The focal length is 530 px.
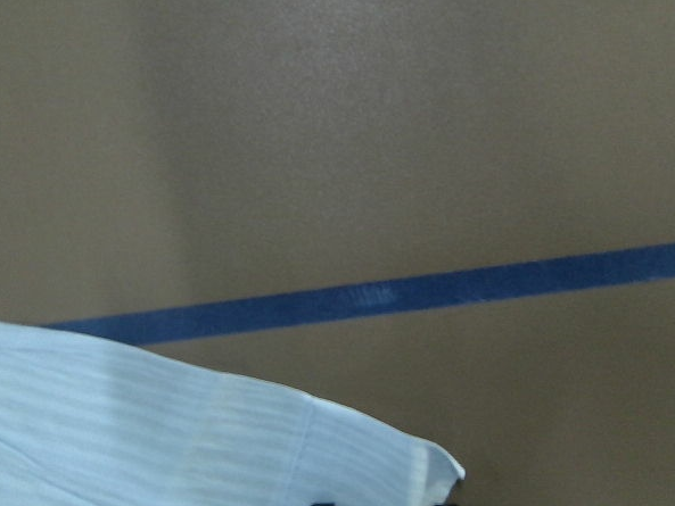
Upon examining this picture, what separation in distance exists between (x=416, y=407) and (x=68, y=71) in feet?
0.49

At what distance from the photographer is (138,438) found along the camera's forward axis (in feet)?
0.52

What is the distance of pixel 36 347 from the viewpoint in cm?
16.0

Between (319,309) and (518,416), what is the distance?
66 millimetres

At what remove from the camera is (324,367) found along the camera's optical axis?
157 mm

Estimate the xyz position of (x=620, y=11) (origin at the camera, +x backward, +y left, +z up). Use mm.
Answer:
(-158, -86, 73)

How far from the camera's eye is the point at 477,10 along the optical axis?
16.0cm

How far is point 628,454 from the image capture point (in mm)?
152

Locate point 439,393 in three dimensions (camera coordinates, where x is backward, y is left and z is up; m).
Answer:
(-0.155, -0.030, -0.042)

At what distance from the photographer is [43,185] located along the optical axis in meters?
0.16

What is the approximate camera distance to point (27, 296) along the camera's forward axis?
0.529ft

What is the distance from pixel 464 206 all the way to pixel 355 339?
51mm

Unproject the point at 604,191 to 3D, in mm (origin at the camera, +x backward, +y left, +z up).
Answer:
(-156, -80, 18)

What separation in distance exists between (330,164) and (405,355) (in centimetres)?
6.2

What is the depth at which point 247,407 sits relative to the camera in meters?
0.16

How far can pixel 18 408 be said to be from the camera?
0.16 meters

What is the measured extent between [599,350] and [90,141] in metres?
0.17

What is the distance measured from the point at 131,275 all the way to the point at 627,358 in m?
0.15
